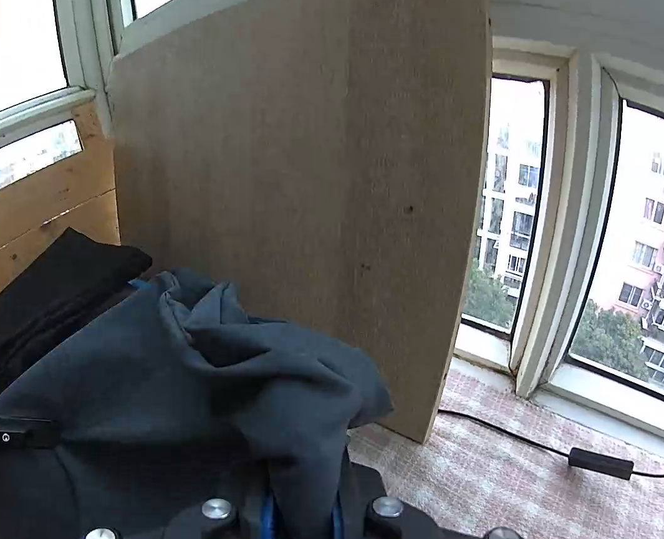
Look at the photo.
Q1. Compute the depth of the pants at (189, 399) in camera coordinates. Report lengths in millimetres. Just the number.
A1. 133

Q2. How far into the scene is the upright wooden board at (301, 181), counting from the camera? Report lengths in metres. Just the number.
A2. 0.328

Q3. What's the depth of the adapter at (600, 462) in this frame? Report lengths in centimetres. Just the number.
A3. 24.7

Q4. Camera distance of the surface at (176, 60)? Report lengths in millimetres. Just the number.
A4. 380

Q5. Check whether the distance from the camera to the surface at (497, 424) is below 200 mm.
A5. no

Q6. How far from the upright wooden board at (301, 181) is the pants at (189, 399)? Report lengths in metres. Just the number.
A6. 0.234

